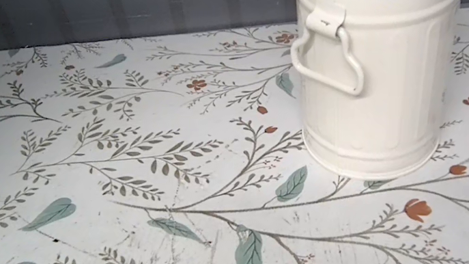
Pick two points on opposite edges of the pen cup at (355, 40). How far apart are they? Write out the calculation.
Actual span ≈ 8.1 cm
Edges: (299, 30), (449, 58)
Span in pixels = √((449 − 299)² + (58 − 30)²) = 153 px
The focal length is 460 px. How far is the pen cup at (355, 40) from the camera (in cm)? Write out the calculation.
Distance from the camera = focal length × actual span ÷ span in pixels = 460 × 8.1 ÷ 153 = 24.4 cm
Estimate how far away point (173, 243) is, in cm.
26.1
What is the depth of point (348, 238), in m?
0.254
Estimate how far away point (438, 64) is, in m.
0.243
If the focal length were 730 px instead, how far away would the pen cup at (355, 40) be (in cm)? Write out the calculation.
Distance from the camera = focal length × actual span ÷ span in pixels = 730 × 8.1 ÷ 153 = 38.6 cm
